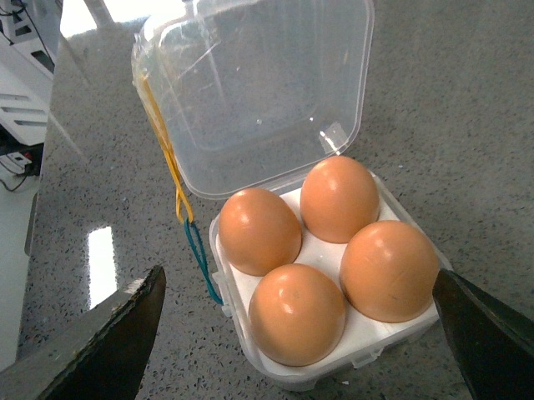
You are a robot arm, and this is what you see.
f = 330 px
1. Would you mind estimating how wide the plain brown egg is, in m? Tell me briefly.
Approximately 0.041 meters.
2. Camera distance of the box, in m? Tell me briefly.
Looks like 0.141 meters.
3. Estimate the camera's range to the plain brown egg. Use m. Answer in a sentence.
That's 0.131 meters.
